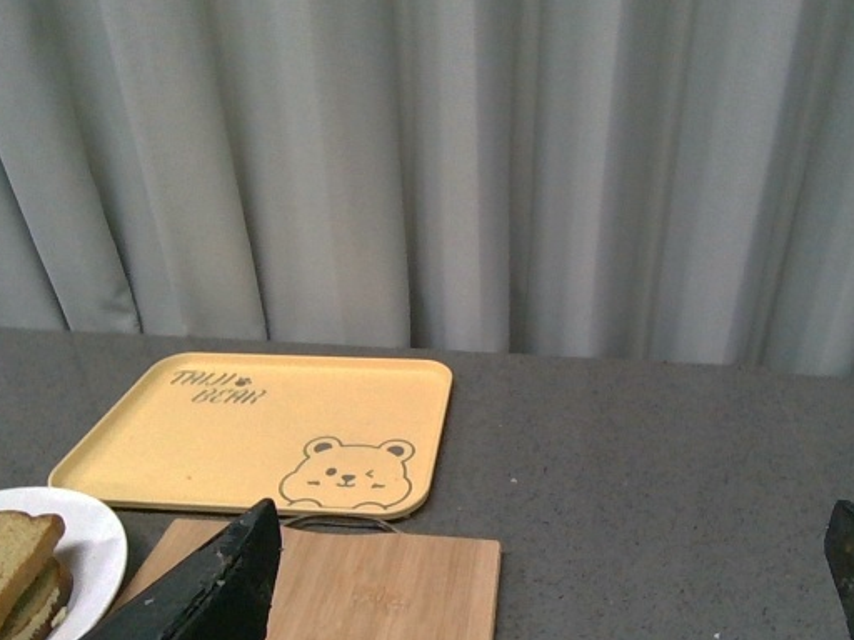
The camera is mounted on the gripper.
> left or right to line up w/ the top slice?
left
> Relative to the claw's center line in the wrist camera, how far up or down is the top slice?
down by 9.0 in
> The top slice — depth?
approximately 15.9 in
